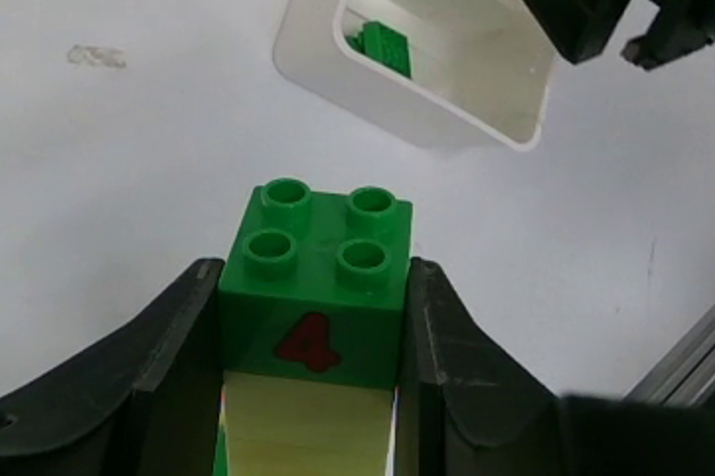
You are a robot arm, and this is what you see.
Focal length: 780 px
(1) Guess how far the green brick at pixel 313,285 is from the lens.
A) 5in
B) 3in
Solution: A) 5in
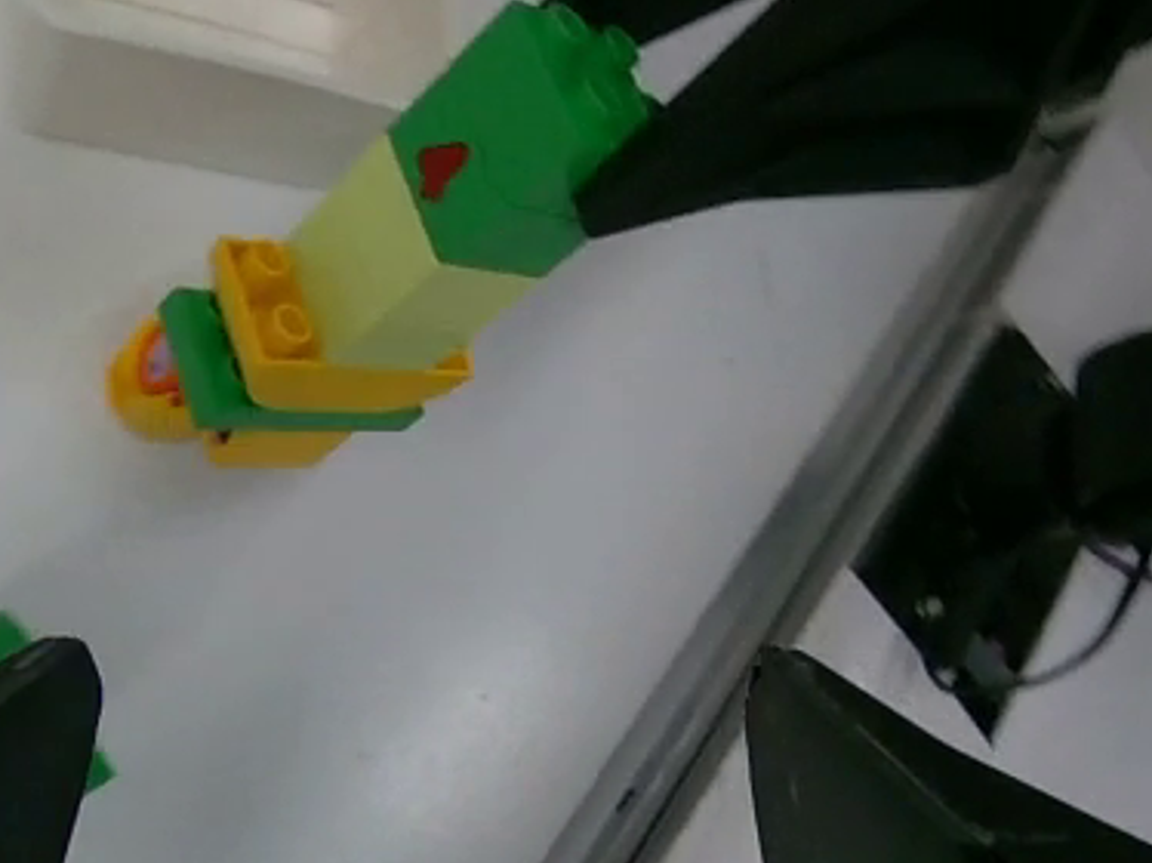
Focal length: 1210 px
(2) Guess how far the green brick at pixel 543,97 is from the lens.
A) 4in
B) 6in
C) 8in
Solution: C) 8in
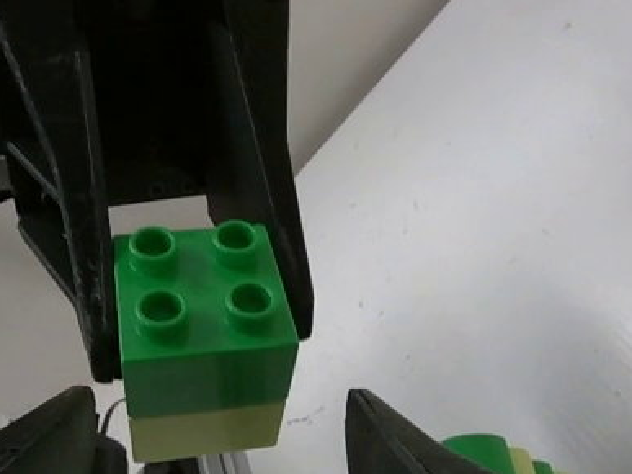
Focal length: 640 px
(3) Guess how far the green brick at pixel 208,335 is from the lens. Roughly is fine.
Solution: 4in
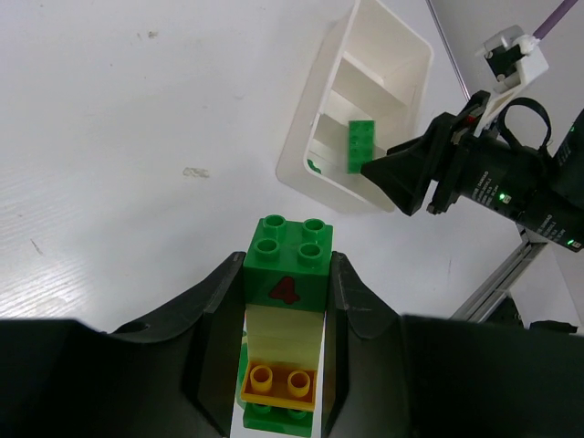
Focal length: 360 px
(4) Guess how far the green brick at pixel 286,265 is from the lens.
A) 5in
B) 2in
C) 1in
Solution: A) 5in
